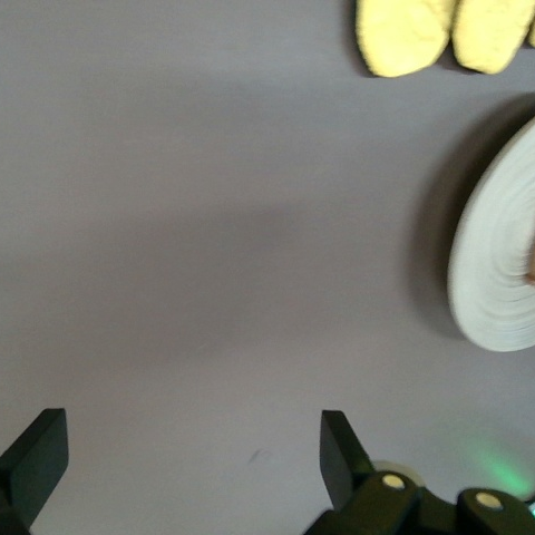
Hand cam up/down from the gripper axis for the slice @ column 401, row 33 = up
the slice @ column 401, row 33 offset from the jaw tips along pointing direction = 206mm
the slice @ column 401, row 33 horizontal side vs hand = right
